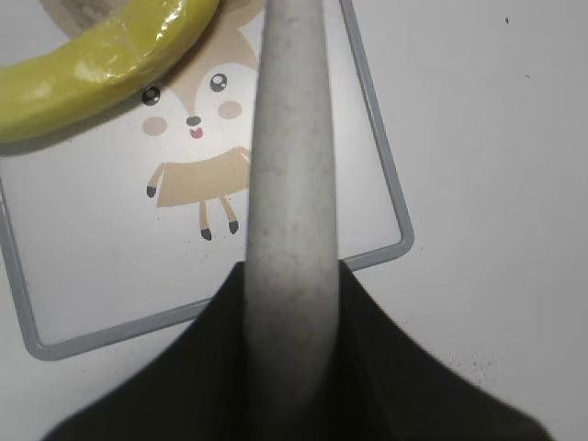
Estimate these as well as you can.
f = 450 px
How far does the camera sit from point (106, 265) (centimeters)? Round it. 25 centimeters, roughly.
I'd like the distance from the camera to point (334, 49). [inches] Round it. I'd say 10 inches.
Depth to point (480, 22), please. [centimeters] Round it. Estimated at 28 centimeters.
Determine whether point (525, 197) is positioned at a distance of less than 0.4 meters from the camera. Yes.
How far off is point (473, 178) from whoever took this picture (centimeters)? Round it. 27 centimeters or so.
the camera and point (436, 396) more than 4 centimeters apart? Yes.
